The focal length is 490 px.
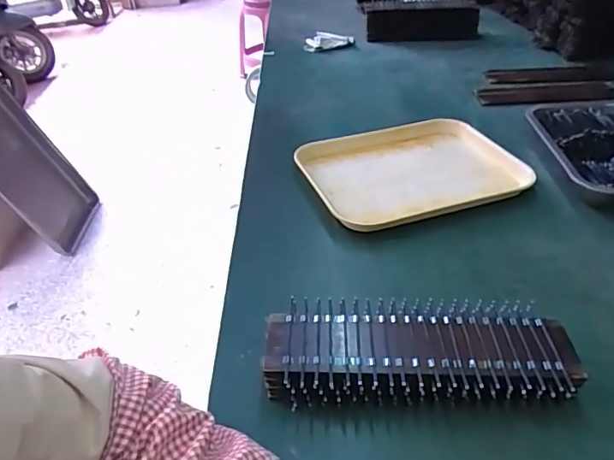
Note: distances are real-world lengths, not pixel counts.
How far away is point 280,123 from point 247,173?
0.131 meters

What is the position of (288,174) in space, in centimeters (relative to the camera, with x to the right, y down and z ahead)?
(-2.7, -8.0, 70.6)

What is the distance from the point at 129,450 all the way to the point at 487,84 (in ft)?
3.027

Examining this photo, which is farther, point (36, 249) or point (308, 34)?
point (36, 249)

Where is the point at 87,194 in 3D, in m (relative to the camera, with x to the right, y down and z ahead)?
(-0.869, -0.141, 1.935)

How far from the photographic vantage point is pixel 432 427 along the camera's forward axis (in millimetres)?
409

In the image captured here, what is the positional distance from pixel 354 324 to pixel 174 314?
1.226 metres

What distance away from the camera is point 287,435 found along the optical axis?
1.361ft

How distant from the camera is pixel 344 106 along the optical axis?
90.9 centimetres

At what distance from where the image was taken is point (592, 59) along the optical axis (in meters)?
1.046

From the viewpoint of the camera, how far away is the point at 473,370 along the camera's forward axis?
1.344ft

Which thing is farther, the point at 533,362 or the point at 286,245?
the point at 286,245

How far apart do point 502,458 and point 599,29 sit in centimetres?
99.0

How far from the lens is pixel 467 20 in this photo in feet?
3.833

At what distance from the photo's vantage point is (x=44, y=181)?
5.734 ft

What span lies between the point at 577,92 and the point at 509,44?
306 mm

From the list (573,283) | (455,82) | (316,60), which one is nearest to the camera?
(573,283)

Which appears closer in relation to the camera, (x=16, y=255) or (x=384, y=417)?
(x=384, y=417)

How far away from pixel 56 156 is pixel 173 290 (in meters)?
0.717

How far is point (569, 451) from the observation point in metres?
0.389

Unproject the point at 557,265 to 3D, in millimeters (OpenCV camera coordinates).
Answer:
(288, 41, 561)

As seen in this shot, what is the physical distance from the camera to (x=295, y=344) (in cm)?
43.4

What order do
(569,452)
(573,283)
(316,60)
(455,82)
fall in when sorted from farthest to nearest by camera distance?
(316,60) → (455,82) → (573,283) → (569,452)
